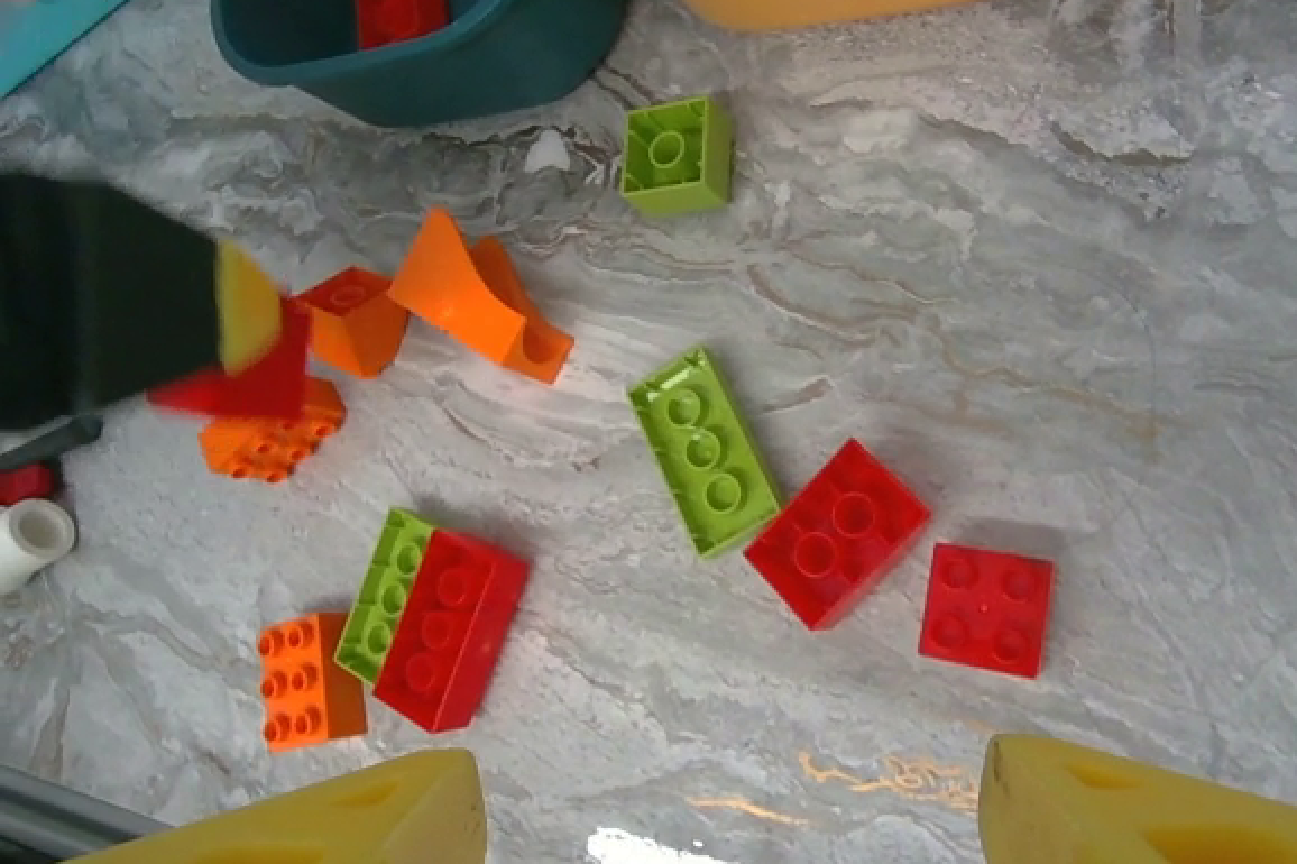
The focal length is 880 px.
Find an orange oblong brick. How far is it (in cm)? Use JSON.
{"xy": [456, 283], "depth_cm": 31.1}
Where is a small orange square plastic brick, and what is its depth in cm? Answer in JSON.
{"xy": [310, 696], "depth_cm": 32.8}
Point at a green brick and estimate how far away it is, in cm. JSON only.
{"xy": [696, 429], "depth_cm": 28.5}
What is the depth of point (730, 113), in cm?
31.2
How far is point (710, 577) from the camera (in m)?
0.288
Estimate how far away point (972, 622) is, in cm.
23.4
